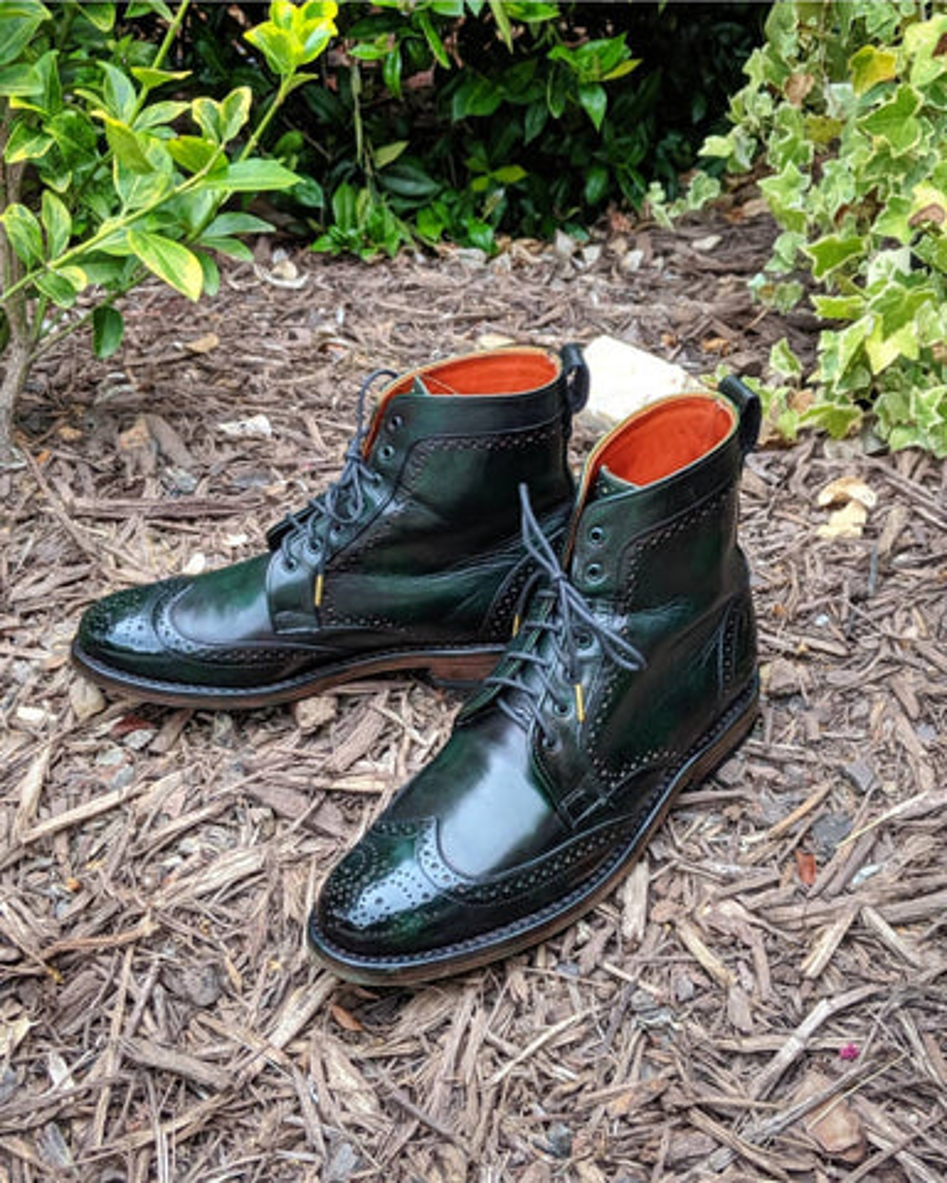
At its longest, the green leather boot near column 570, row 711 measures roughly eleven inches.
The breadth of the green leather boot near column 570, row 711 is about four inches.
